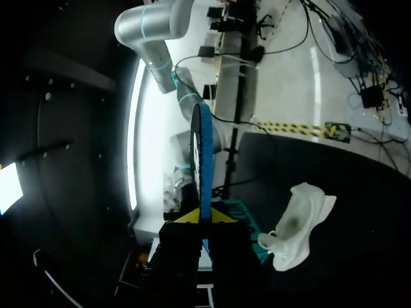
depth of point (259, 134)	25.1in.
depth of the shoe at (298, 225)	9.5in.
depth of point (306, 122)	43.0in.
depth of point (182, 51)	100.9in.
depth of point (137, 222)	129.2in.
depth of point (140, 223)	128.3in.
